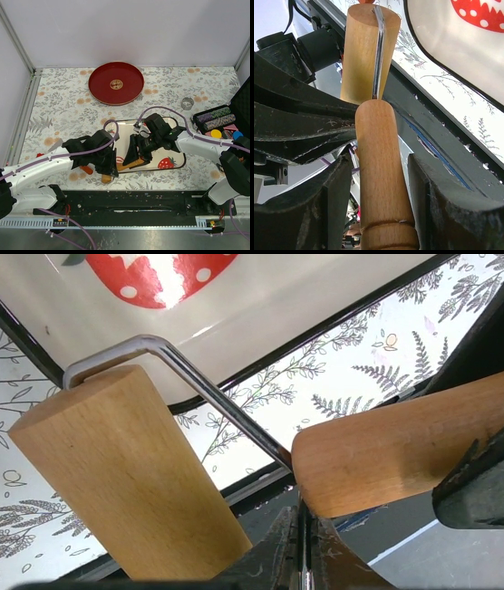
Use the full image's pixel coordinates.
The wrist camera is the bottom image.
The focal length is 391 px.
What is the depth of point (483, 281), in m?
0.234
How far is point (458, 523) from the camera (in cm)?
10.1
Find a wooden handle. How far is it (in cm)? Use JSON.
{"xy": [430, 443], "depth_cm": 10.0}
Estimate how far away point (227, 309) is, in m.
0.170
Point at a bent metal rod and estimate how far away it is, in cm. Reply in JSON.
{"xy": [213, 393], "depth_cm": 11.0}
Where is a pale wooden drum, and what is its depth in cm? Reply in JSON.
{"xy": [127, 480], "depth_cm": 10.4}
